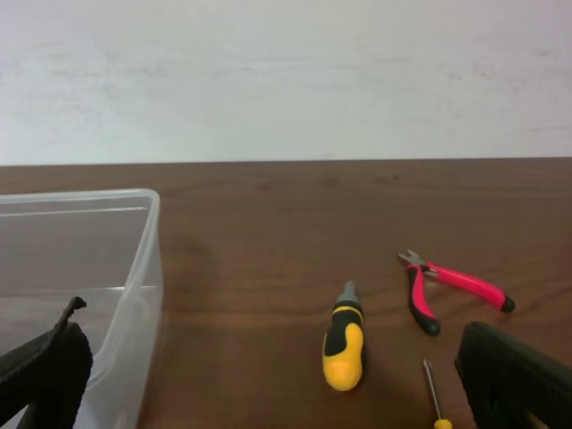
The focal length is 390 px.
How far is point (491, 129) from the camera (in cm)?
59.1
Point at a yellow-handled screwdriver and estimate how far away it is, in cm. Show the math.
Location: (343, 337)
Opposite edges: (324, 336), (362, 336)
Size in the image = 362 - 324 = 38 px
Actual size ≈ 2.7 cm
Depth = focal length × actual size / size in the image = 390 × 2.7 / 38 = 27.7 cm
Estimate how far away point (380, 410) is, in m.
0.26
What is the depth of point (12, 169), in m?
0.60
